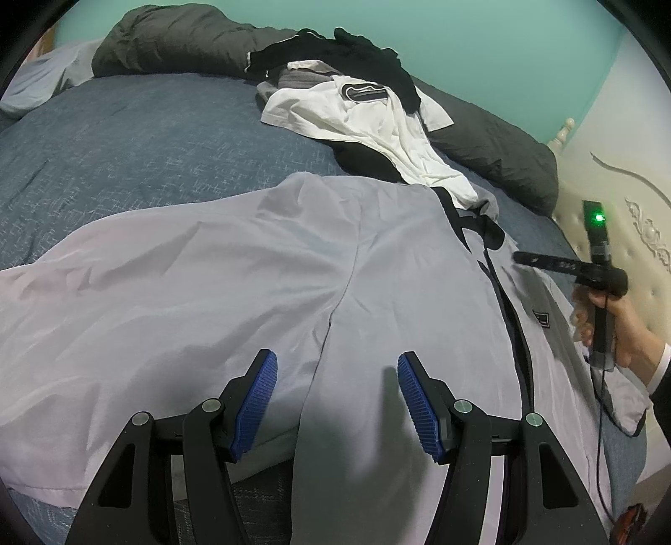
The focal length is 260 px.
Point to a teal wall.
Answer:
[482, 50]

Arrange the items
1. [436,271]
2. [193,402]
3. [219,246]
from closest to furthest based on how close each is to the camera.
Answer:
[193,402]
[219,246]
[436,271]

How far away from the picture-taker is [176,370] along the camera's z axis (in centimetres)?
9.9

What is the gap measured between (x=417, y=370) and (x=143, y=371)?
0.407 feet

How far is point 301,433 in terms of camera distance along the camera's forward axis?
108mm

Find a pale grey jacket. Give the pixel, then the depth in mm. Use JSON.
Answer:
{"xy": [259, 268], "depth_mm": 152}

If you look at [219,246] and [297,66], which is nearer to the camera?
[219,246]

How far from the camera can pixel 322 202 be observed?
8.51 inches

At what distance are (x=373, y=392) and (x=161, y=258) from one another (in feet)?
0.46

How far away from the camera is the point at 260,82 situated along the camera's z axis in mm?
468

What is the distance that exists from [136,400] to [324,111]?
42.1 centimetres

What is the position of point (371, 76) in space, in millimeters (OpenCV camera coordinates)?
(76, -444, 421)

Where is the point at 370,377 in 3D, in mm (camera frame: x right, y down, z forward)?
(19, 52, 134)

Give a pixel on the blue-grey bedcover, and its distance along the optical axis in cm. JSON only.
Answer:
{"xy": [137, 133], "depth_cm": 22.9}

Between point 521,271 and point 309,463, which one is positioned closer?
point 309,463

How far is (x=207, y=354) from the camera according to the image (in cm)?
11.1

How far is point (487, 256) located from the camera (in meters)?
0.33

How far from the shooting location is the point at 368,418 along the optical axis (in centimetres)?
11.9

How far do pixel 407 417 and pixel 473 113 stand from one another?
0.96 metres

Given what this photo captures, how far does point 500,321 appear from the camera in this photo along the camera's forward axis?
235 millimetres
